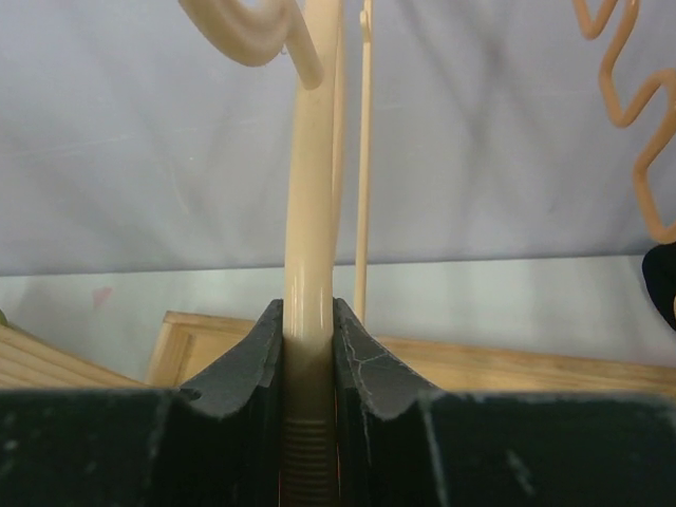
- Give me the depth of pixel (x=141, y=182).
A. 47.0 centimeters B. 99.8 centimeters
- A
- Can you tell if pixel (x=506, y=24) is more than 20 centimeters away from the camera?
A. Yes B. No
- A
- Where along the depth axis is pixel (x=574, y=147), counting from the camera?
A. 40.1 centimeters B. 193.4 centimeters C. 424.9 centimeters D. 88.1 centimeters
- A
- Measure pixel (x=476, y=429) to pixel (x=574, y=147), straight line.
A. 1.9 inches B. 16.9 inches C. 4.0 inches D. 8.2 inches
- B
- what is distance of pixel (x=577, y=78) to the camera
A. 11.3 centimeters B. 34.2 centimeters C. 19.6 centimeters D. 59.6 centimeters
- B
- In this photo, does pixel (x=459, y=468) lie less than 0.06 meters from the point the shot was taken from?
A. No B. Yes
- B
